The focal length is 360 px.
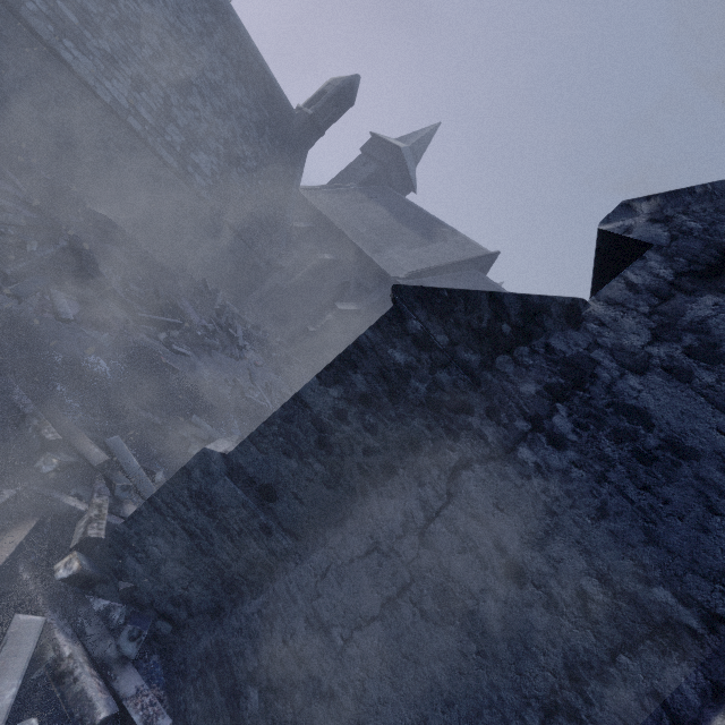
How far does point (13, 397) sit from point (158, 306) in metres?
5.39

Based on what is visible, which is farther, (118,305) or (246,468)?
(118,305)

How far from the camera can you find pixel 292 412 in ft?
12.0

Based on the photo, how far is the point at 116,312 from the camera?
8438mm

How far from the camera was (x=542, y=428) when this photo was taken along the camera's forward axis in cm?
320

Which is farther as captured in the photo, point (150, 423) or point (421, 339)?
point (150, 423)

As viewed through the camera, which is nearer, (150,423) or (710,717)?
(710,717)

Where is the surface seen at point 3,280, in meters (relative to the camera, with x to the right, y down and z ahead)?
(-6.26, -1.43, 6.32)

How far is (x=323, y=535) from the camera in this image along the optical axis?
144 inches

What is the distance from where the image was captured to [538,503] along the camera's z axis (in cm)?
298

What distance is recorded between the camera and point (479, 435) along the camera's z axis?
11.2 ft

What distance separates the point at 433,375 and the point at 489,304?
873 millimetres

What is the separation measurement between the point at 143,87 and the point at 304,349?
11914 millimetres

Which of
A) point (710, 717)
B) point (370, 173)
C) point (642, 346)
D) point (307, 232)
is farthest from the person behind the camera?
point (370, 173)

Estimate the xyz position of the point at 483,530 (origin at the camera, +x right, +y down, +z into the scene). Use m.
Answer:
(1.02, 1.43, 3.07)

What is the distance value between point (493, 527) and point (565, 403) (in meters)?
1.25

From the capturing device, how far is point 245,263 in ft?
55.8

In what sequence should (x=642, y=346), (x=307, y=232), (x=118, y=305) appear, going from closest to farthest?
(x=642, y=346) < (x=118, y=305) < (x=307, y=232)

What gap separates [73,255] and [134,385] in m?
3.61

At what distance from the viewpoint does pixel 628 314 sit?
10.8ft

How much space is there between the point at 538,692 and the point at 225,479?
3070 millimetres

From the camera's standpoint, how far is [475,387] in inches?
141

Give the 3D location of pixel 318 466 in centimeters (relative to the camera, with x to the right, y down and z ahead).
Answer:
(-44, 105, 368)
